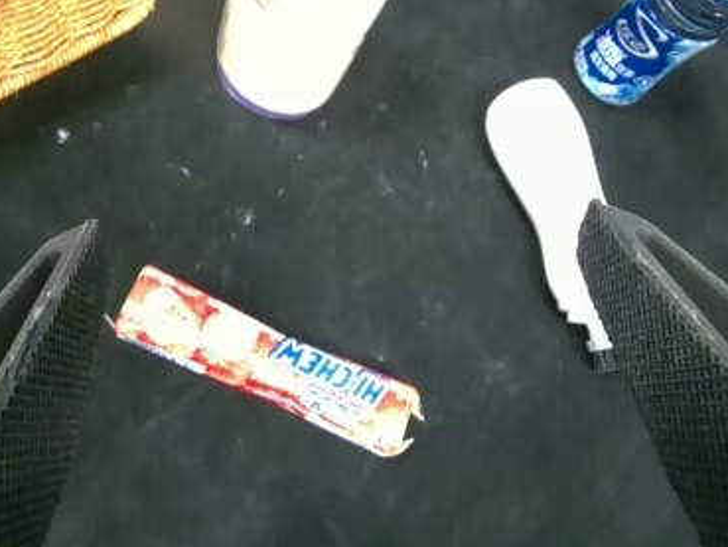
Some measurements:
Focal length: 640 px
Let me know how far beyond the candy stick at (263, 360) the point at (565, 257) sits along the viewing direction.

Approximately 7.2 cm.

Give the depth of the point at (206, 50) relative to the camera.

Approximately 30.8 cm.

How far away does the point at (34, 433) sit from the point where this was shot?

Approximately 7.9 cm.

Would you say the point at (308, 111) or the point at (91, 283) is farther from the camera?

The point at (308, 111).

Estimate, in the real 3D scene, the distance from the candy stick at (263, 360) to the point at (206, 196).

Approximately 8.3 cm.

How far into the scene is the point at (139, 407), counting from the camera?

Approximately 24.7 cm.

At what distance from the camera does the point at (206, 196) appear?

Approximately 28.4 cm.

